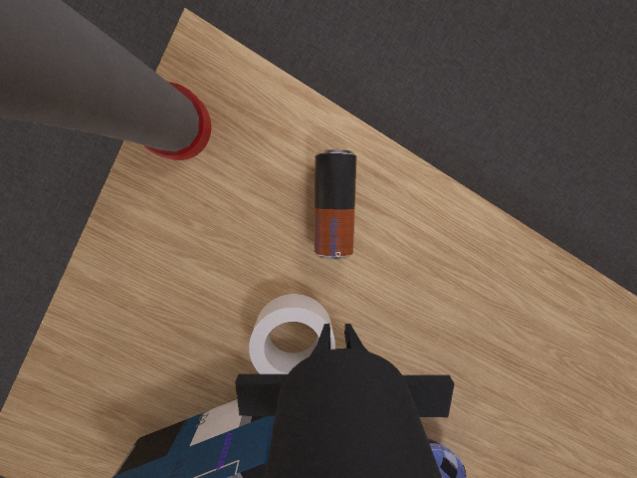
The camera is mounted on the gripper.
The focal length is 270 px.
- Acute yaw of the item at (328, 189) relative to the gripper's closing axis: 89 degrees
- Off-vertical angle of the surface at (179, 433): 0 degrees
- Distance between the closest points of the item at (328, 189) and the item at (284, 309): 2.7 in
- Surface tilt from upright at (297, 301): 0 degrees
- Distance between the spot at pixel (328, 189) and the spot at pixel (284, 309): 6.4 in
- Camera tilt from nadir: 10 degrees
